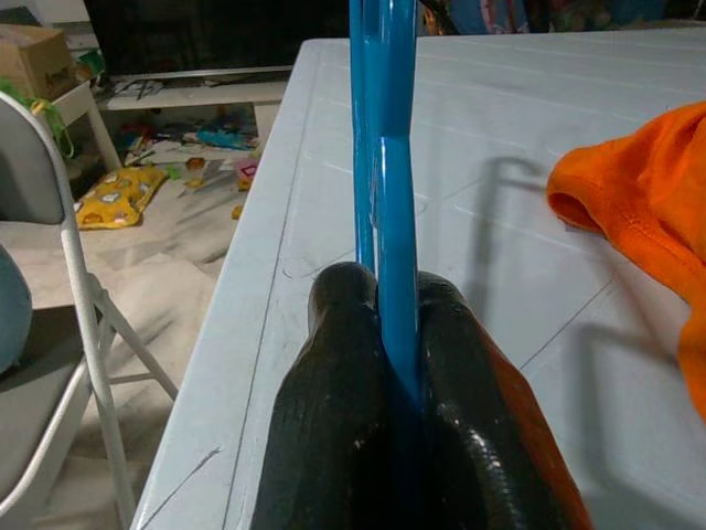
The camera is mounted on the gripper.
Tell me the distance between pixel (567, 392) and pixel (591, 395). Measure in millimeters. Approximately 8 mm
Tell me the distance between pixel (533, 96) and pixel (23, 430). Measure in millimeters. Approximately 673 mm
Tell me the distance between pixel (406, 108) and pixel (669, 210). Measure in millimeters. Approximately 193 mm
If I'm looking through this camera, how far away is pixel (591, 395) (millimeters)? Approximately 164 mm
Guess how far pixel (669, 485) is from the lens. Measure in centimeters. Approximately 13.9 cm
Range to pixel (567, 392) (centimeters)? Approximately 16.6 cm
